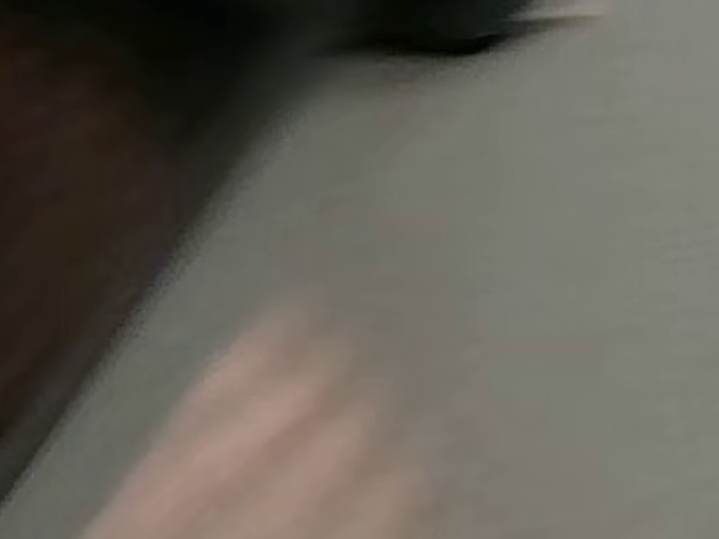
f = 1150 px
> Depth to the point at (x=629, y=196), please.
40.9 cm
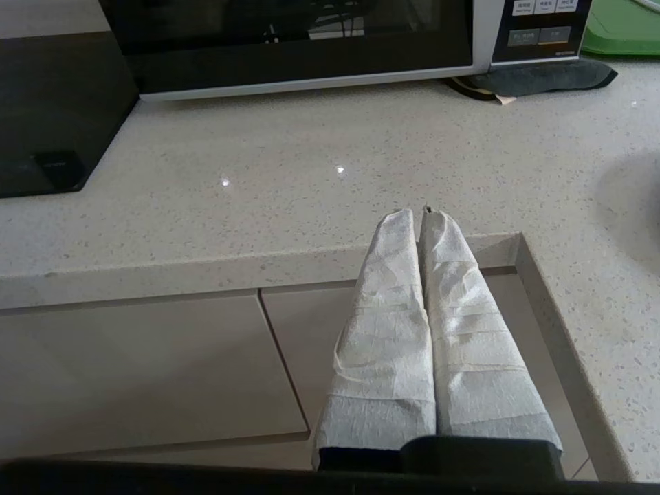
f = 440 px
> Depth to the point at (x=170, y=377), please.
41.2 cm
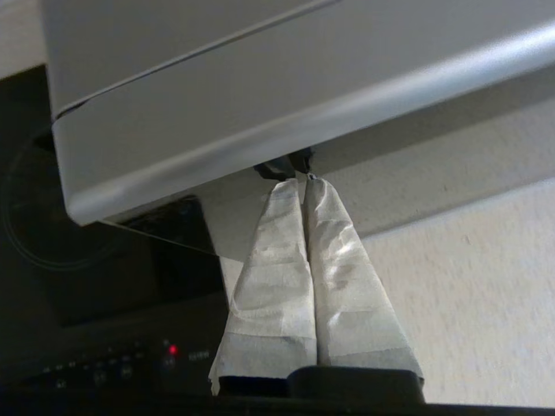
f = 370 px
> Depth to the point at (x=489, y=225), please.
33.2 cm
